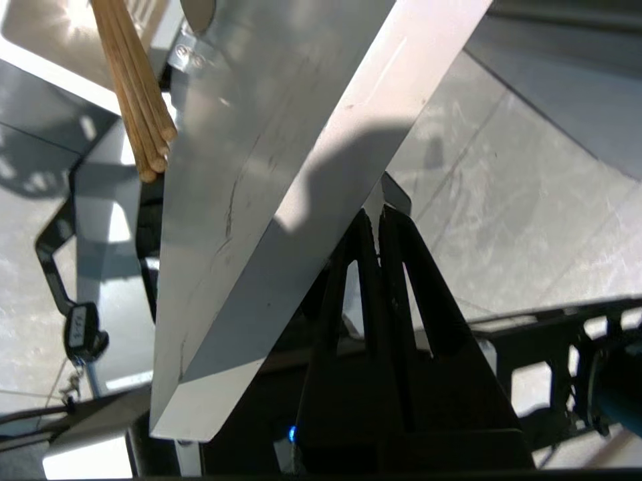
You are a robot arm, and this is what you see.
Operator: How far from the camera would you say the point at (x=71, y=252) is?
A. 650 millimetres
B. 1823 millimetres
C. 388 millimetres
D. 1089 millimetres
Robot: A
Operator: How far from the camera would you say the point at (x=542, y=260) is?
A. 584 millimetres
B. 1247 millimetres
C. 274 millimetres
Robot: B
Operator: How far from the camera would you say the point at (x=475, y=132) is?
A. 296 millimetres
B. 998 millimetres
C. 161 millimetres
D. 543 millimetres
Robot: B
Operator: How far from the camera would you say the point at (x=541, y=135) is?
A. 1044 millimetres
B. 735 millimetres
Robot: A
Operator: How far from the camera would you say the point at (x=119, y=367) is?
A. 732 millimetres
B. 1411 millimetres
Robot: A
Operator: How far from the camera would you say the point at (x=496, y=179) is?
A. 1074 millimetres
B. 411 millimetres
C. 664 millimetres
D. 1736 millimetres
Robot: A
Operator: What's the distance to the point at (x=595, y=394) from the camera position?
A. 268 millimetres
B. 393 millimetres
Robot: B
